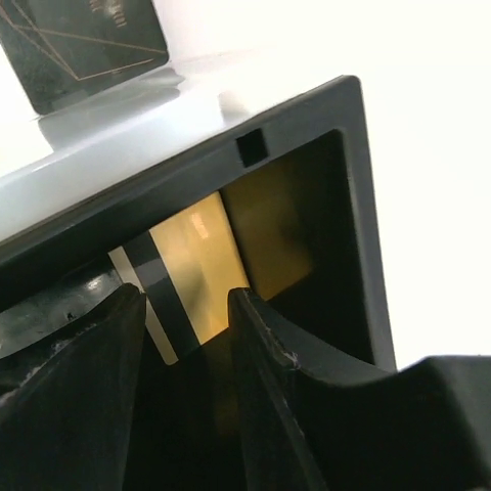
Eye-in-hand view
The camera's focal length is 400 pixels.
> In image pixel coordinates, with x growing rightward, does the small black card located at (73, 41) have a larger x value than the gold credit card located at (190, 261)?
no
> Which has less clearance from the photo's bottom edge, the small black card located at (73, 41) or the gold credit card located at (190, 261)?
the gold credit card
